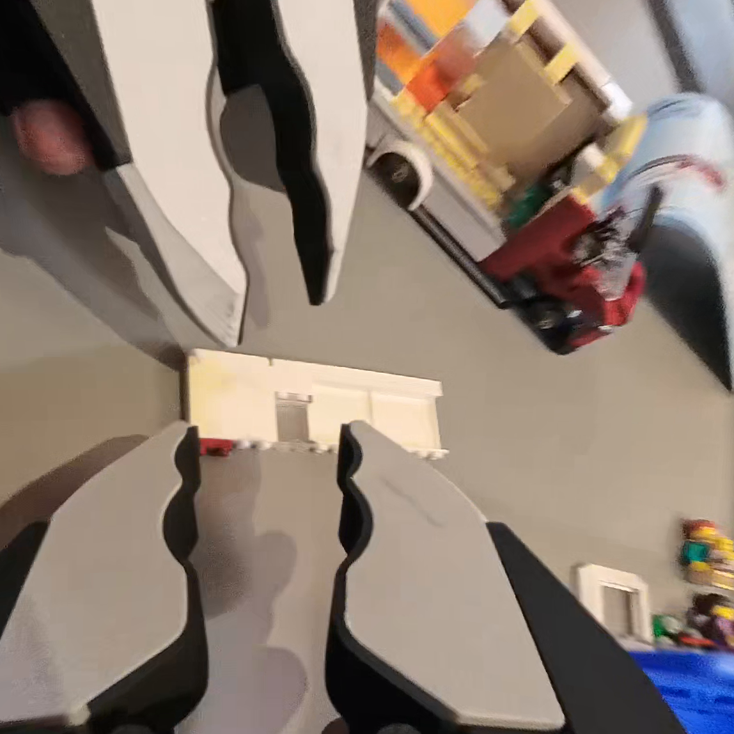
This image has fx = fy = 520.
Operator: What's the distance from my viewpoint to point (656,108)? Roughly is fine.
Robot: roughly 41 centimeters
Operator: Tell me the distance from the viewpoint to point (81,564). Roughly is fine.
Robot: roughly 7 centimeters
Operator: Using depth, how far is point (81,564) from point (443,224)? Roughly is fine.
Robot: roughly 24 centimeters
